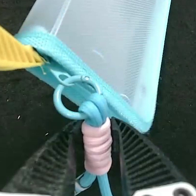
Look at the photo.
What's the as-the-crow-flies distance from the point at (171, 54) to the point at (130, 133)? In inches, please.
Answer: The distance is about 6.7 in.
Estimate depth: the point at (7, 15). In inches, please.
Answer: About 9.1 in from the camera.
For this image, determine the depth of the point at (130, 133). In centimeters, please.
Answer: Roughly 11.7 cm from the viewpoint.
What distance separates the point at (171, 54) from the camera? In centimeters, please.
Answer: The point at (171, 54) sits about 25.7 cm away.
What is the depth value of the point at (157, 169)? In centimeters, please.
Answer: Around 9.0 cm.
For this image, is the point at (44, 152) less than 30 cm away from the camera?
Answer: yes
